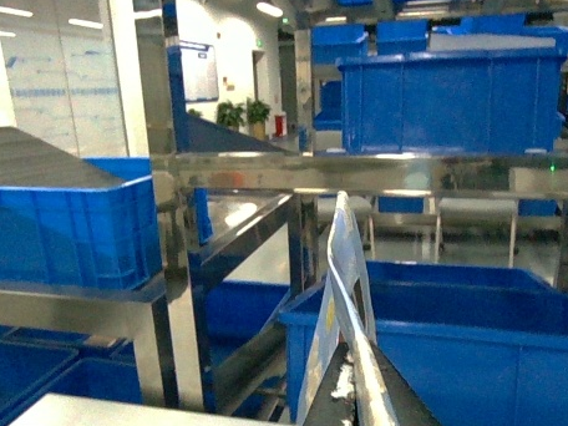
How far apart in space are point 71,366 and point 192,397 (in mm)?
662

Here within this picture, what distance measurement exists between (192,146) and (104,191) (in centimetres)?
16.1

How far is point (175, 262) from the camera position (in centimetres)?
67.3

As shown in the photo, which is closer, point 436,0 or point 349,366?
point 349,366

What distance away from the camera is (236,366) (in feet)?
3.11

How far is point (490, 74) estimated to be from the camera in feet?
2.59

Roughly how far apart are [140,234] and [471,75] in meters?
0.59

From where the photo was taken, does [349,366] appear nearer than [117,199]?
Yes

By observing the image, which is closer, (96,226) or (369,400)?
(369,400)

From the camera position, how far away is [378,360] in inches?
3.35

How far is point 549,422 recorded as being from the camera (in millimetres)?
622

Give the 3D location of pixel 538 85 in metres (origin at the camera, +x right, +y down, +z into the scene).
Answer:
(0.394, -0.198, 0.770)

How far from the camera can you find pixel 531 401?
62.7 cm

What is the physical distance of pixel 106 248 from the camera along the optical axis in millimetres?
773

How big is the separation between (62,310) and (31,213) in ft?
0.54

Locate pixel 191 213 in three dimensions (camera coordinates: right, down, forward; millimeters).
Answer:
(-122, 2, 674)

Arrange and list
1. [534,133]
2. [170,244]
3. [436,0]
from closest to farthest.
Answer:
[170,244], [534,133], [436,0]

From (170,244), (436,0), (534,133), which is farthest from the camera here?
(436,0)

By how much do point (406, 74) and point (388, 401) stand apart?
824mm

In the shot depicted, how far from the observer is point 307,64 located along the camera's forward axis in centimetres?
127.7

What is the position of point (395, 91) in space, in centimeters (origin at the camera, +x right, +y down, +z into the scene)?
(18.6, -20.2, 84.3)

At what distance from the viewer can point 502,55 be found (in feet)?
2.55

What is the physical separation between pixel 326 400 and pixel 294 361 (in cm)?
68.4
